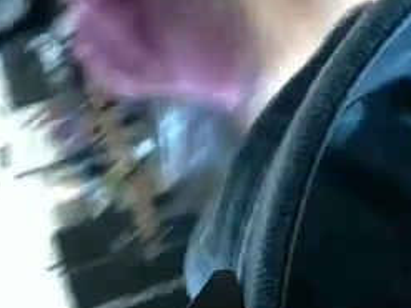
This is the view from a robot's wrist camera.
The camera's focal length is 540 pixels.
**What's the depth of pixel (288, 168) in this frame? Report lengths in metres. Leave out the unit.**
0.085

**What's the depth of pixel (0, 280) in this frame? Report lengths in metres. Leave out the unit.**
2.504

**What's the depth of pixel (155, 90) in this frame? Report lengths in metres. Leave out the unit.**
0.603

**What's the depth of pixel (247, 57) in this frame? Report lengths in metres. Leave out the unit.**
0.574

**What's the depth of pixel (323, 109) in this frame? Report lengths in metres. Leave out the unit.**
0.086

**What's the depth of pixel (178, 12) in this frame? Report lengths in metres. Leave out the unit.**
0.586

